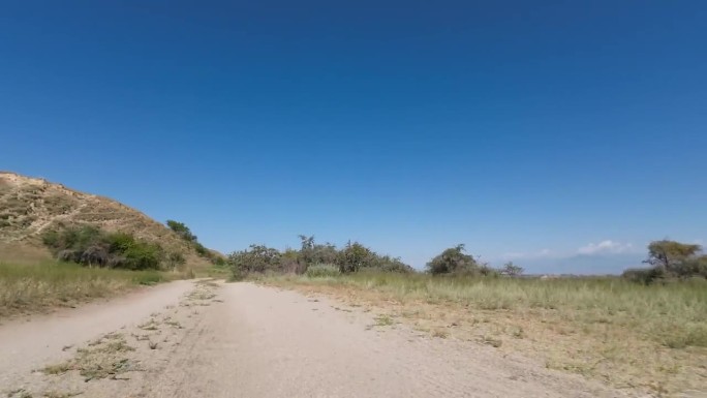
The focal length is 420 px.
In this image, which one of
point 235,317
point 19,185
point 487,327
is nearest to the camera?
point 487,327

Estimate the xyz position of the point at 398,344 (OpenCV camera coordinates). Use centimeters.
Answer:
(78, 254, 725)

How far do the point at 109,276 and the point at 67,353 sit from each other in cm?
1695

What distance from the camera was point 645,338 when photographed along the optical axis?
25.1 feet

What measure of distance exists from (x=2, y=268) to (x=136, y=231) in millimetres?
64449

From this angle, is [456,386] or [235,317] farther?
[235,317]

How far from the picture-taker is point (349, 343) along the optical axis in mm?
7336

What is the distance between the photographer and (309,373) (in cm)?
540

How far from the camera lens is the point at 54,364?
5527mm

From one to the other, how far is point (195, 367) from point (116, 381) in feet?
3.47

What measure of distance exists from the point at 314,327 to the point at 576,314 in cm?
678

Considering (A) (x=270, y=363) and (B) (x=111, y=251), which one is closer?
(A) (x=270, y=363)

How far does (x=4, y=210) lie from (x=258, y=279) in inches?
1911

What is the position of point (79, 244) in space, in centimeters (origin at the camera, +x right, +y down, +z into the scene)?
(-2853, 473, 4328)

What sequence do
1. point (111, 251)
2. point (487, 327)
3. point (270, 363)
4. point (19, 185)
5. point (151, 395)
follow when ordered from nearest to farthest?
point (151, 395) → point (270, 363) → point (487, 327) → point (111, 251) → point (19, 185)

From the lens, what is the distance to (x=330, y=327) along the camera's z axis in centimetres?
915

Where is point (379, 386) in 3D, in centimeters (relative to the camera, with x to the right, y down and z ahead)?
(31, 219, 488)

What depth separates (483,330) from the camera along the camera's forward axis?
8.64 metres

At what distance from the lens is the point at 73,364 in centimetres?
550

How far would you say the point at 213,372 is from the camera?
18.1 ft

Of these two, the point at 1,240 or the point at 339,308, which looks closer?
the point at 339,308

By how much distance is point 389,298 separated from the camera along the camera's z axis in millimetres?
15312

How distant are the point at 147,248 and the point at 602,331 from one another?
170 feet
